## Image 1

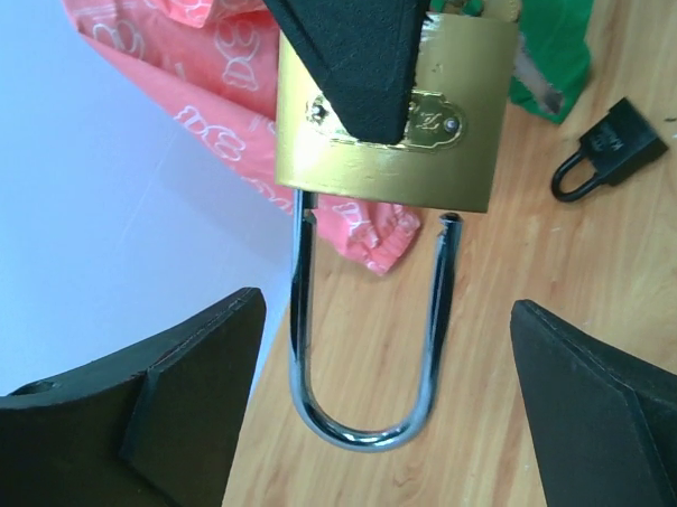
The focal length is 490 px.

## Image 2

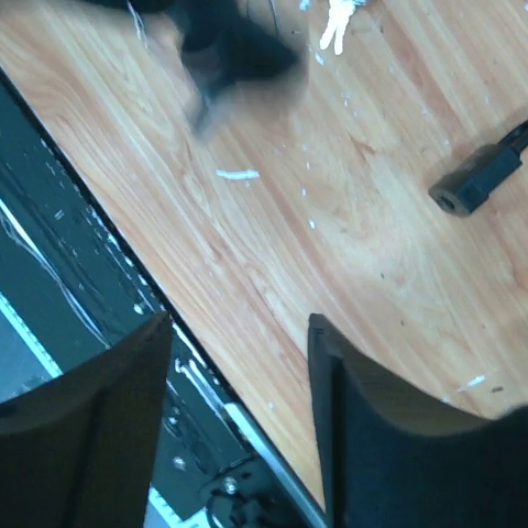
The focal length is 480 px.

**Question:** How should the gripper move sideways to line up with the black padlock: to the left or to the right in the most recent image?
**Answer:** right

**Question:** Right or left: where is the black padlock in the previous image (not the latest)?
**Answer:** right

